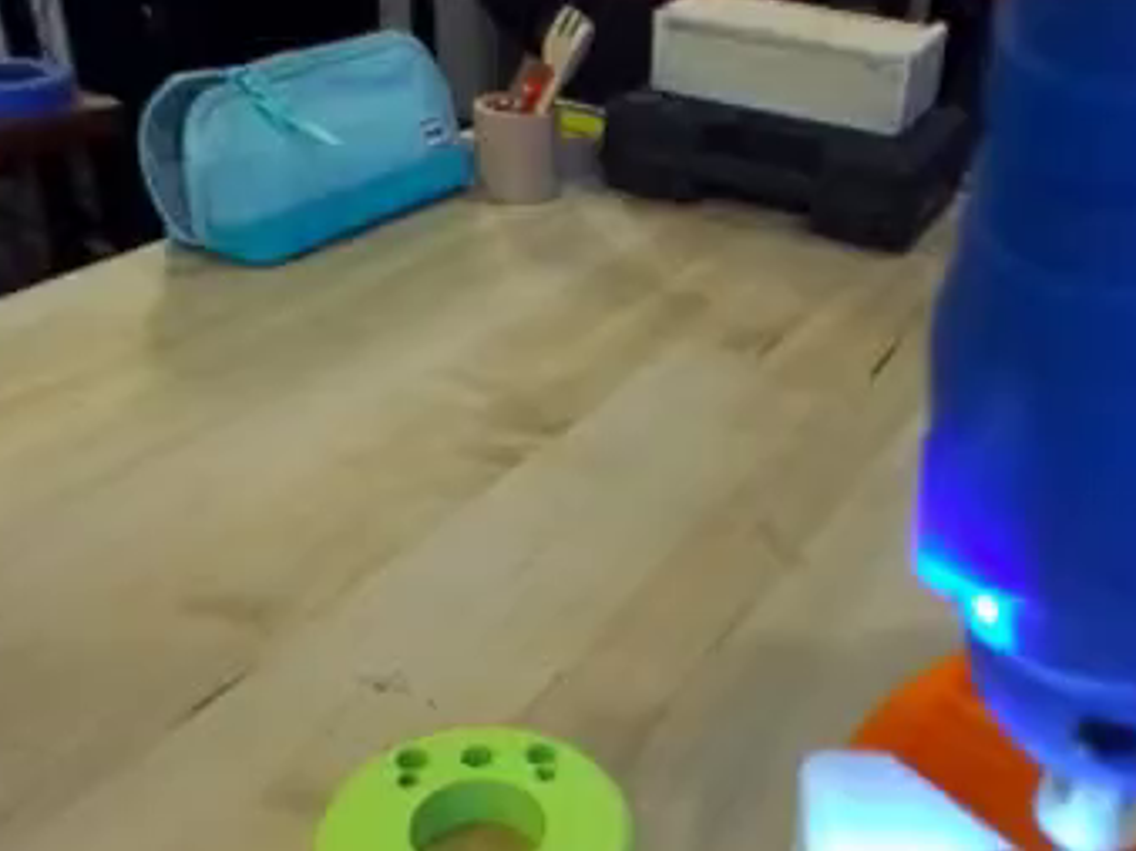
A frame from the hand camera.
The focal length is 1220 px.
The blue pencil case length in centimetres? Answer in JSON.

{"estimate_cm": 20.0}

